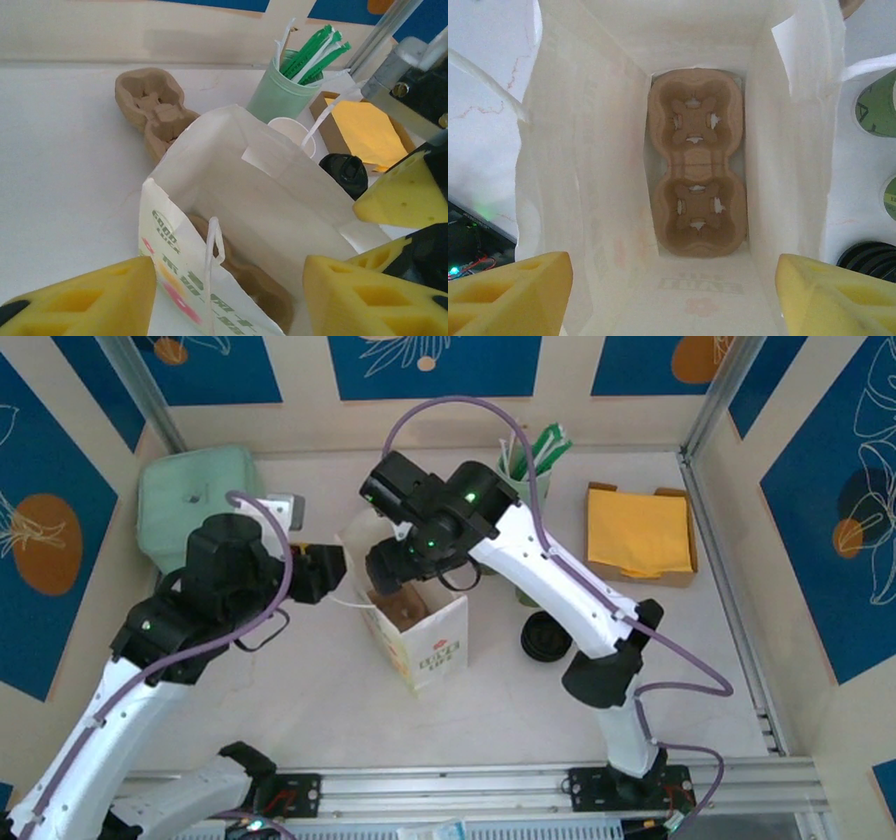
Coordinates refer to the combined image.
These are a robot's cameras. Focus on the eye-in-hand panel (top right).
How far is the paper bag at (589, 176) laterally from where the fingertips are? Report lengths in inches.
left by 2.2 in

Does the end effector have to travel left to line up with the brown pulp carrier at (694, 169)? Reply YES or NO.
NO

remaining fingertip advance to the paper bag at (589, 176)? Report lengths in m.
approx. 0.088 m

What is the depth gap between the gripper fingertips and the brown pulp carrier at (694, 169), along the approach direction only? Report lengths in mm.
approx. 212 mm

